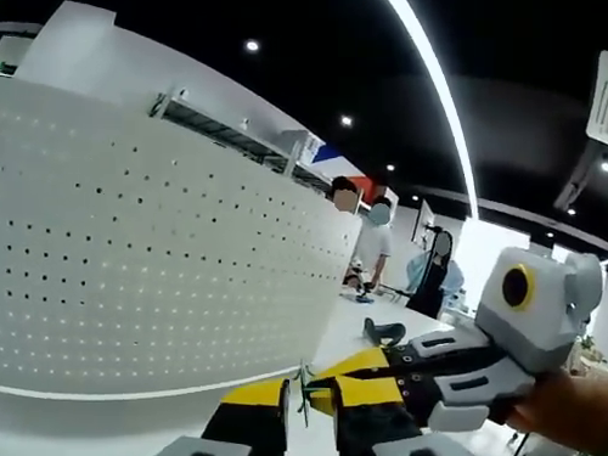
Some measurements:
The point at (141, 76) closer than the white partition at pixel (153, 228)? no
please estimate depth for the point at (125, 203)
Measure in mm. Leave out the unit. 229
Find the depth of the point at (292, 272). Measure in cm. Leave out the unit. 44.2
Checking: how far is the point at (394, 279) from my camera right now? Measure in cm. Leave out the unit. 503.8
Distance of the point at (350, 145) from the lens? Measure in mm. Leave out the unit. 4327
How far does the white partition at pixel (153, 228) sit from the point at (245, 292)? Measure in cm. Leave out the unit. 17.4
